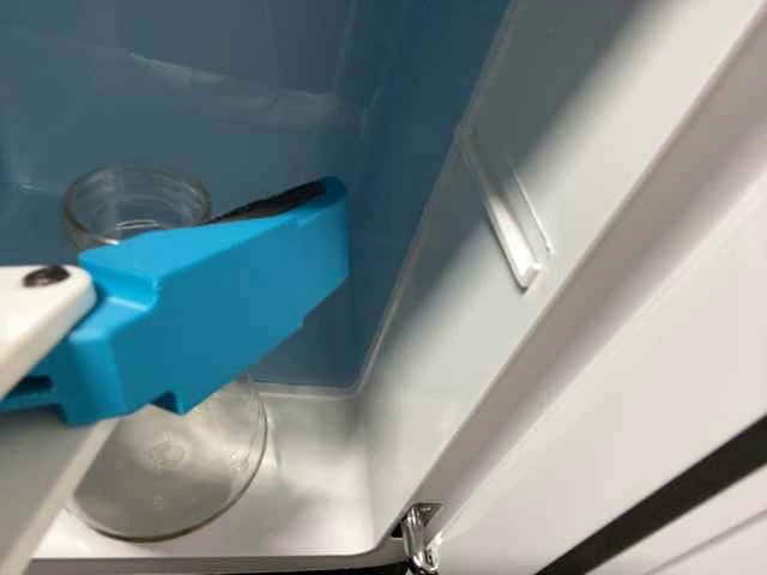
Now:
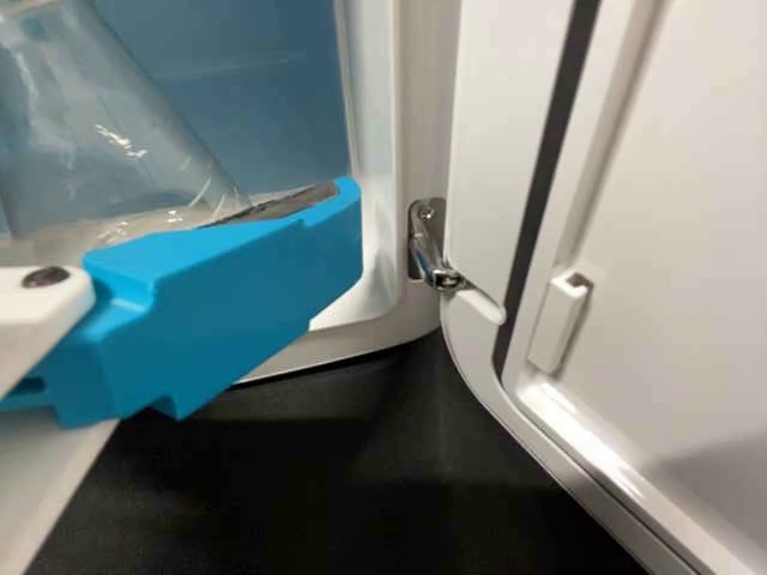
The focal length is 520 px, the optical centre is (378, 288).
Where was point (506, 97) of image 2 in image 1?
[521, 525]
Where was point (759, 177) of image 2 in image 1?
out of view
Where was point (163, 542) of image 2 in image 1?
out of view
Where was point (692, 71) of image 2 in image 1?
out of view
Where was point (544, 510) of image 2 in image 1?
out of view
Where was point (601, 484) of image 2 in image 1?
out of view
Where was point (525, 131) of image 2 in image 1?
[528, 555]
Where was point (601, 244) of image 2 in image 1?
out of view
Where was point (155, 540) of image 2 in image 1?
out of view
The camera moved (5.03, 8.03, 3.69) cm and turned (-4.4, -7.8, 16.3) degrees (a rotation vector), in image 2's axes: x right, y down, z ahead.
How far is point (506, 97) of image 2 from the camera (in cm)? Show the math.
Match in image 1: (521, 525)
Lens distortion: small
Corrected for the turn = (521, 525) rotated by (4.4, 7.8, -16.3) degrees = (653, 430)
Parallax in y = 430 − 97 = 333 px
Pixels from centre = 430 − 288 = 142 px
Depth = (focal length × move down − pixels from centre × move ahead) / parallax = (520 × 8.03 − 142 × 3.69) / 333 = (4175.6 − 523.98) / 333 = 3651.62 / 333 = 11.0 cm
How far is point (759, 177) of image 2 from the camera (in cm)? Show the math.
Match in image 1: out of view, so can't triangulate
Estimated depth ≈ 8.2 cm
